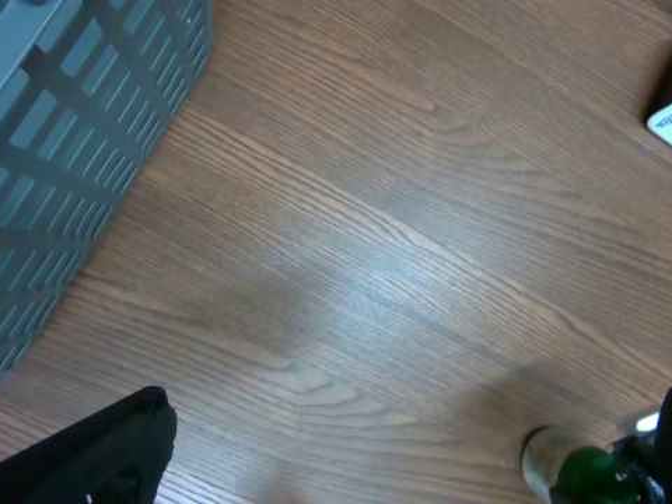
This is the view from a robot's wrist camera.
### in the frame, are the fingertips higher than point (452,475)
Yes.

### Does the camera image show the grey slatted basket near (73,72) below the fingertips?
No.

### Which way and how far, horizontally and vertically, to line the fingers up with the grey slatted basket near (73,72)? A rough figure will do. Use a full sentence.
In the wrist camera view, aligning the jaws with the grey slatted basket near (73,72) takes a move of 14 cm to the left and 6 cm up.

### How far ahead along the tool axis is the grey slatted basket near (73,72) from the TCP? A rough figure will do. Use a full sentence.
The remaining forward travel before the fingers are even with the grey slatted basket near (73,72) is 14 cm.

